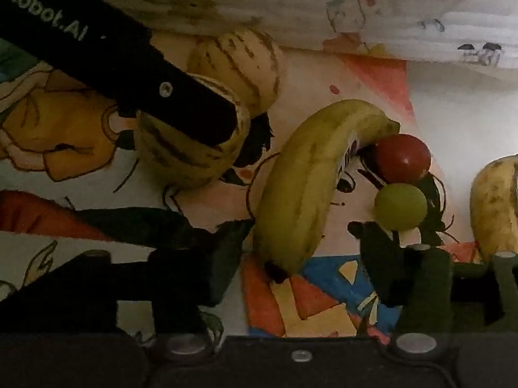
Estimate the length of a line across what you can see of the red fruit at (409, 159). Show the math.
Physical span ~ 3.4 cm
Endpoints: (372, 159), (431, 159)
Span in pixels = 431 - 372 = 59 px
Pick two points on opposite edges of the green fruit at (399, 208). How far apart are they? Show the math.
Physical span ~ 2.8 cm
Endpoints: (381, 188), (417, 227)
Span in pixels = sqrt((417 - 381)**2 + (227 - 188)**2) = 53 px
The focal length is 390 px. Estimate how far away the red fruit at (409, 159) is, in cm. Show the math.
Depth = focal length * physical span / span in pixels = 390 * 3.4 / 59 = 22.5 cm
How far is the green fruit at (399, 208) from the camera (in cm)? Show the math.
Depth = focal length * physical span / span in pixels = 390 * 2.8 / 53 = 20.6 cm
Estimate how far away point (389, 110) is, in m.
0.267
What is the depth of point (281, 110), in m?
0.239
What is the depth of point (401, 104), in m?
0.276
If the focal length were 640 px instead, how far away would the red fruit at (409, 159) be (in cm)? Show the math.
Depth = focal length * physical span / span in pixels = 640 * 3.4 / 59 = 36.9 cm
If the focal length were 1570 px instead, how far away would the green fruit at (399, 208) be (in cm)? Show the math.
Depth = focal length * physical span / span in pixels = 1570 * 2.8 / 53 = 82.9 cm
